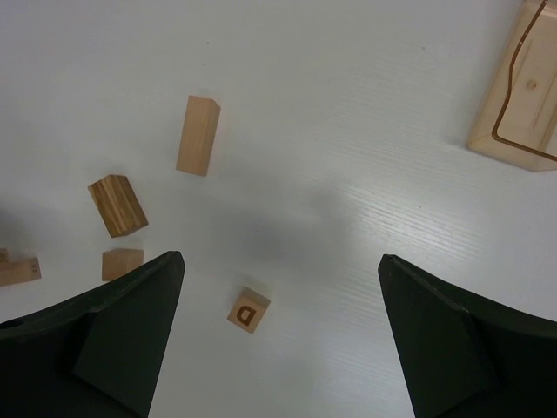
Question: If you had to point to where the grain-faced block located at (120, 211) is, would you point right or left of centre?
Answer: left

Question: Would the grain-faced block located at (120, 211) be left of centre in a horizontally flipped copy of this image?
Answer: no

